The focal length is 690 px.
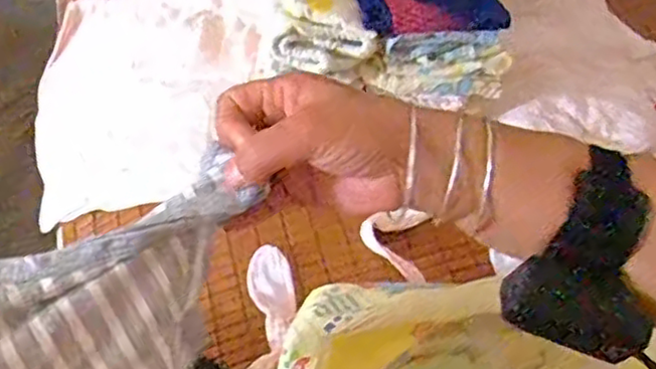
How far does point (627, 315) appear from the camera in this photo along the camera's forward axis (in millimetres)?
365

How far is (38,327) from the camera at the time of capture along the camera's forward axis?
1.148 feet

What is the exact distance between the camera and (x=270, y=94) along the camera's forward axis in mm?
387

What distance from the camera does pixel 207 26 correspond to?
0.954 m

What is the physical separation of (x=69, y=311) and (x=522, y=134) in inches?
10.15

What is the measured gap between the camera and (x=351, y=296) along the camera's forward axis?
0.587 meters

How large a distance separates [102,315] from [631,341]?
0.272 m

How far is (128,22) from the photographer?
0.999 metres

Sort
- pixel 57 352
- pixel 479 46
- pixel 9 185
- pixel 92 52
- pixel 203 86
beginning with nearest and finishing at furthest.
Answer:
1. pixel 57 352
2. pixel 479 46
3. pixel 203 86
4. pixel 92 52
5. pixel 9 185

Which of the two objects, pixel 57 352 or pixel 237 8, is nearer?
pixel 57 352

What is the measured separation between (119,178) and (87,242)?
1.609ft

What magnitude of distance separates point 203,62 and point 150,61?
86 mm

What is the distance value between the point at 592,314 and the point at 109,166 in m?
0.629

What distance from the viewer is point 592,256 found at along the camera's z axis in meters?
0.365

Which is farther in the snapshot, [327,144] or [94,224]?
[94,224]

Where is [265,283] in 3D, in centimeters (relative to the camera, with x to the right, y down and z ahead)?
(-6.5, 10.0, 72.1)

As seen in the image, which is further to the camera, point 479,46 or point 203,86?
point 203,86

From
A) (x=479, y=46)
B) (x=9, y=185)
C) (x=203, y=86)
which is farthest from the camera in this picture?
(x=9, y=185)

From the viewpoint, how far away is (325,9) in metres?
0.713

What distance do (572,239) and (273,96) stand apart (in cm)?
17.9

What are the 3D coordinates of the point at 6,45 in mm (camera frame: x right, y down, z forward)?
(-765, -331, 1600)

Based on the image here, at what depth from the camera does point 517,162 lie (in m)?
0.380

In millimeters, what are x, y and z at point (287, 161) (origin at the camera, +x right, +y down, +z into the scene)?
(-22, -13, 362)
